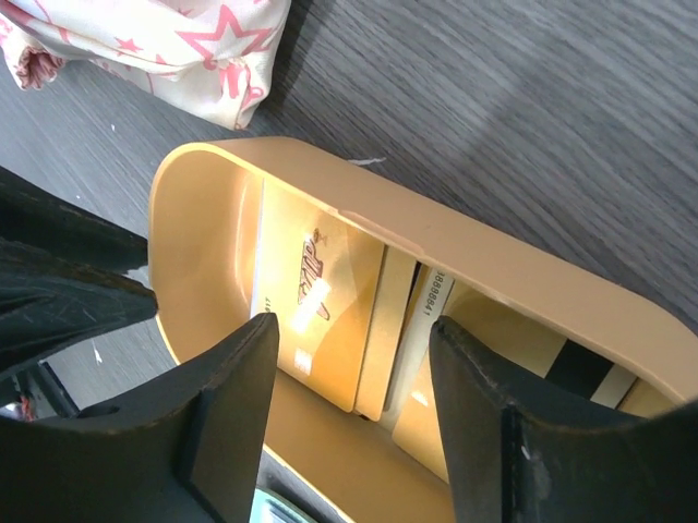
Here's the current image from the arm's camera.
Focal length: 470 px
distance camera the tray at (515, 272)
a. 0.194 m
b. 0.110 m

b

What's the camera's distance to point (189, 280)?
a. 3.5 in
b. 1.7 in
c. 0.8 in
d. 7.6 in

d

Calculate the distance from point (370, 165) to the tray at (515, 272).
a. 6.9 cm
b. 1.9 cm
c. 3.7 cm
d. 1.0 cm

a

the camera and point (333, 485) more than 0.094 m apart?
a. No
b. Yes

b

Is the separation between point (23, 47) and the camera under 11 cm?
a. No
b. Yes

a

